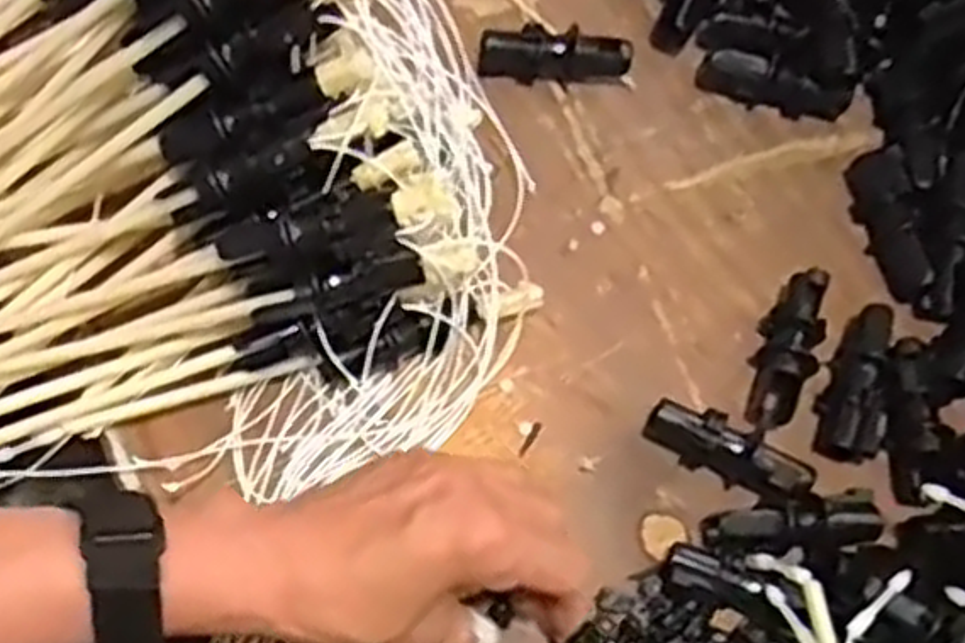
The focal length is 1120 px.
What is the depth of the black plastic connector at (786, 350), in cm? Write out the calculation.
Opposite edges: (805, 269), (769, 431)
Actual size ≈ 6.9 cm
Size in the image = √((805 − 769)² + (431 − 269)²) = 166 px
Distance from the camera = focal length × actual size ÷ size in the image = 1120 × 6.9 ÷ 166 = 46.6 cm
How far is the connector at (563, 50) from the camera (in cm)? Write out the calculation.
Opposite edges: (477, 53), (631, 53)
Actual size ≈ 7.0 cm
Size in the image = 631 − 477 = 154 px
Distance from the camera = focal length × actual size ÷ size in the image = 1120 × 7.0 ÷ 154 = 50.9 cm
